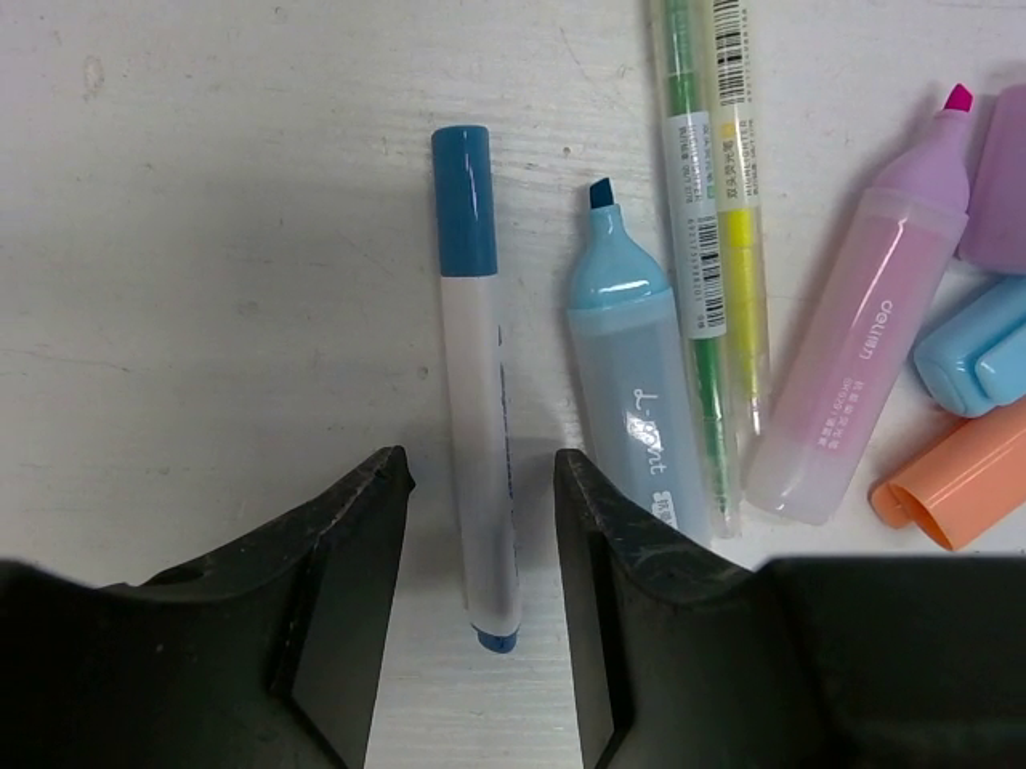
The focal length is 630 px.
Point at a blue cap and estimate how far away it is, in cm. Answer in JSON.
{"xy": [465, 209], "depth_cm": 13.1}
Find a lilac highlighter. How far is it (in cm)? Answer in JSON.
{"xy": [906, 231], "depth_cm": 13.8}
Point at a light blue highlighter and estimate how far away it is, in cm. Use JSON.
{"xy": [970, 364], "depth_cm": 14.5}
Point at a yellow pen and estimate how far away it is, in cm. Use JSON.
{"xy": [728, 44], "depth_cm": 13.2}
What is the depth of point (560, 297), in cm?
14.5
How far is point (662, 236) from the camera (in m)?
0.14
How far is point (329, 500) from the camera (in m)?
0.11
